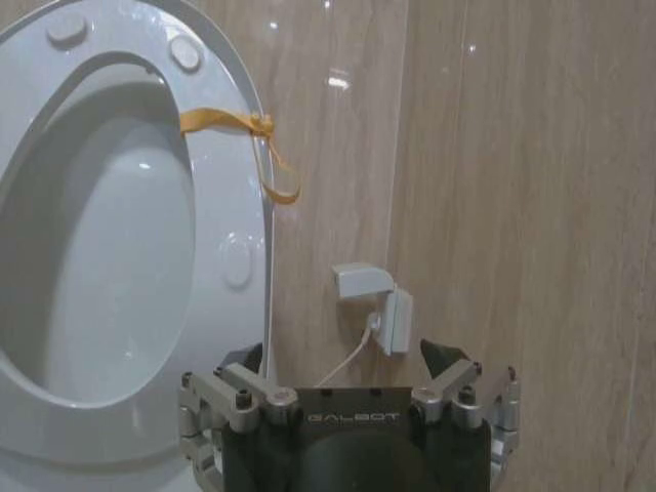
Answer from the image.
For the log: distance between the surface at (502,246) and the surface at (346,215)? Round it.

36 cm.

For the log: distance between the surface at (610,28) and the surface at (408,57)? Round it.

51 cm.

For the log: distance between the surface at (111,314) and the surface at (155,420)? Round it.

13 cm.

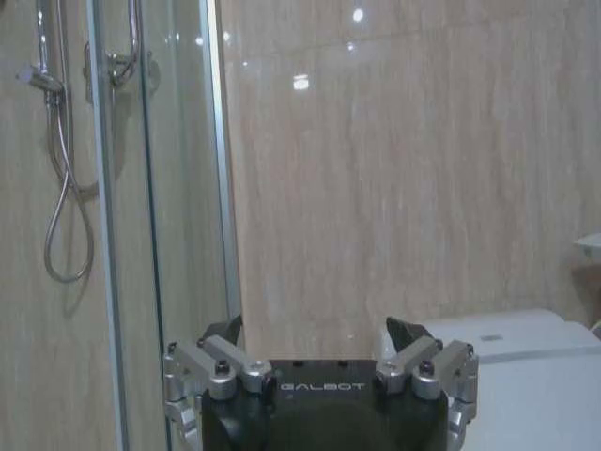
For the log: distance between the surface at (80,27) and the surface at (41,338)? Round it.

73 cm.

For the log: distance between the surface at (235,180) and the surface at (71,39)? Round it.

60 cm.

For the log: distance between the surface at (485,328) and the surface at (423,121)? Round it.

46 cm.

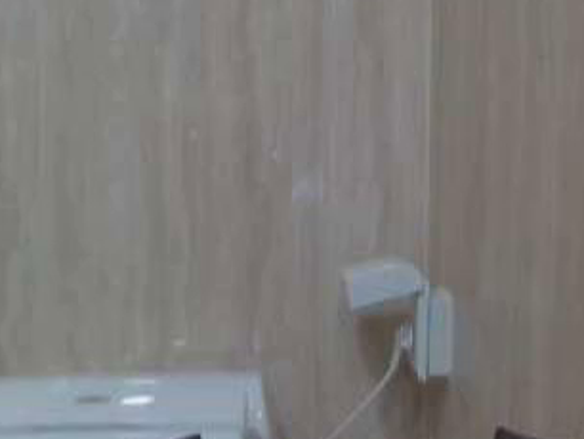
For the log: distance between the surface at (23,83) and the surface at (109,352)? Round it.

32 cm.

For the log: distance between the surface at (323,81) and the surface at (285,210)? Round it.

16 cm.

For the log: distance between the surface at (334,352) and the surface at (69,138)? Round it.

45 cm.

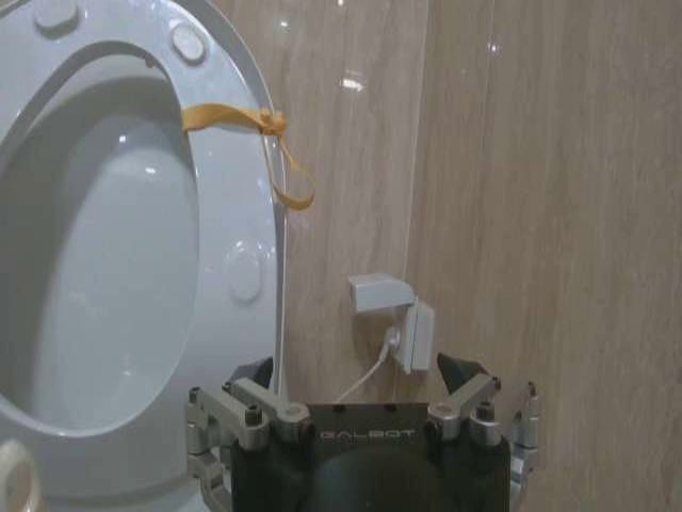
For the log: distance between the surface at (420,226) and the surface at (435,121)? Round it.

18 cm.

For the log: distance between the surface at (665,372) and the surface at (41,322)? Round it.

62 cm.

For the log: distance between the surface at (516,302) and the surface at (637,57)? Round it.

24 cm.

